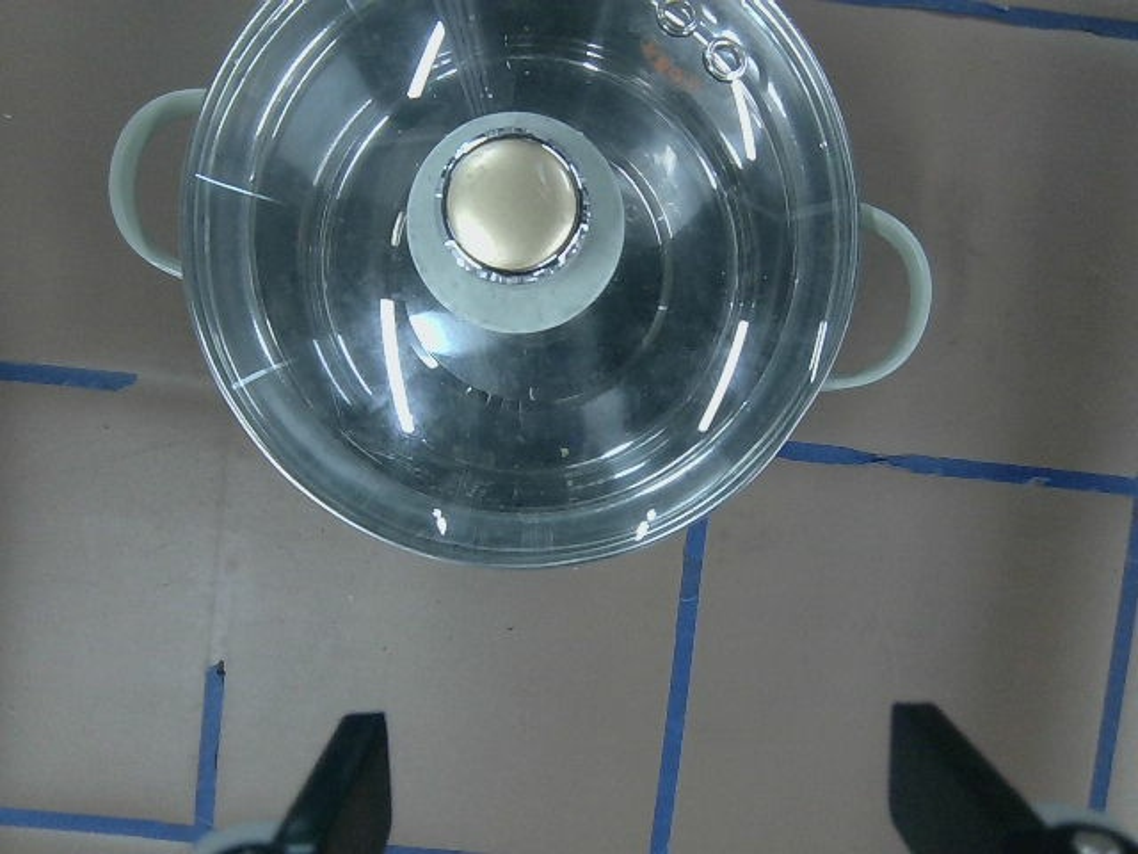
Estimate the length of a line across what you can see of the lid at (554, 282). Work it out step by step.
Actual size ≈ 23.9 cm
Opposite edges: (187, 282), (854, 282)
Size in the image = 854 − 187 = 667 px
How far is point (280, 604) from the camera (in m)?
0.43
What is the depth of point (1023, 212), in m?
0.43
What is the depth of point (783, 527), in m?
0.44
